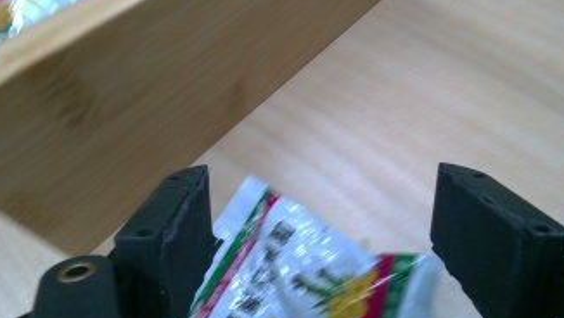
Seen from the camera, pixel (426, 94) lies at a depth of 18 cm.
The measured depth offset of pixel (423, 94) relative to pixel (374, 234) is 4 cm.
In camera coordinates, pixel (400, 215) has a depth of 14 cm.
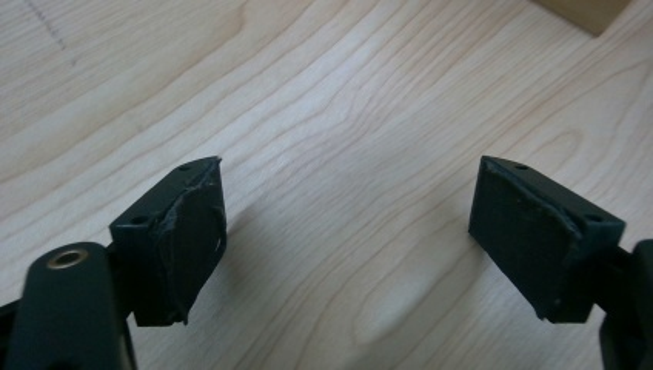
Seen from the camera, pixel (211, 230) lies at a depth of 8 cm.
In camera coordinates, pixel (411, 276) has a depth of 10 cm.
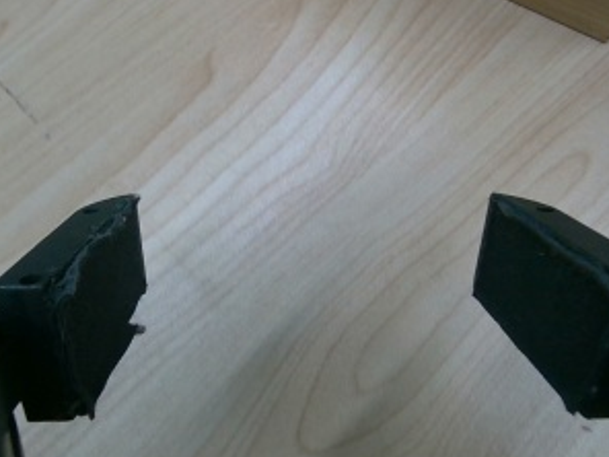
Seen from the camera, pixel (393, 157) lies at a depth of 15 cm.
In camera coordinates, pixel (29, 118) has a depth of 17 cm.
